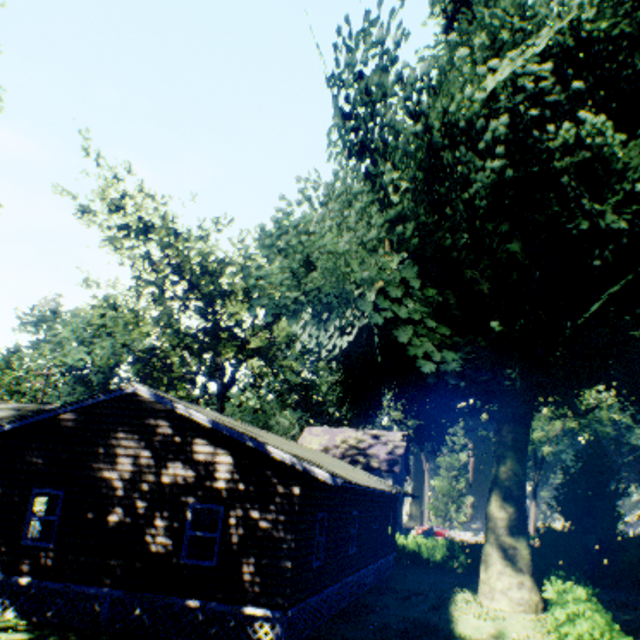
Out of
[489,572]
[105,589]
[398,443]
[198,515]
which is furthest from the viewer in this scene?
[398,443]

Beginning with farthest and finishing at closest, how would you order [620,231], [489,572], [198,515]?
[198,515]
[489,572]
[620,231]

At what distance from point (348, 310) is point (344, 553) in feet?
29.6

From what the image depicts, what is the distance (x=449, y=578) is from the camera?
2997cm

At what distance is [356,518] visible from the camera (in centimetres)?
2160

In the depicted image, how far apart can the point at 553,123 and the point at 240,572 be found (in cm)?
1534

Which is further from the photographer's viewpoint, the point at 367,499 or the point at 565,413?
the point at 565,413

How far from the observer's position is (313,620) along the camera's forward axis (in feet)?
53.6

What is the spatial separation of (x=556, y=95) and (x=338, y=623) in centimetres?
1709

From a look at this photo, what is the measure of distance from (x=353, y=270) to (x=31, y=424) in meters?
11.7

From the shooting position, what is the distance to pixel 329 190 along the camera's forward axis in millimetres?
24103

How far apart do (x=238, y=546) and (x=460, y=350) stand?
913cm

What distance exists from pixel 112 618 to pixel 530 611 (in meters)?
14.2

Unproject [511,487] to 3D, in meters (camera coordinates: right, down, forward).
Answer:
(7.79, 6.78, 21.04)

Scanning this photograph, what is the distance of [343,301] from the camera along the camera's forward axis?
2111 centimetres

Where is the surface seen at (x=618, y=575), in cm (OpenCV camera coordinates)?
(1901, 1622, 3193)

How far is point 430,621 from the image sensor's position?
59.3 feet

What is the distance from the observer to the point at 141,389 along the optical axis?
16.3 m

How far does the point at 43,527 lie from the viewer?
65.0 ft

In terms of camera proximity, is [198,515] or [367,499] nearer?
[367,499]

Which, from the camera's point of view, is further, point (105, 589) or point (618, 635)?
point (105, 589)

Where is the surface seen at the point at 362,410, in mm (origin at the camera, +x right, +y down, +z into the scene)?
(2158, 4463, 26559)

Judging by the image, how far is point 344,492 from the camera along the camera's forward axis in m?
19.5
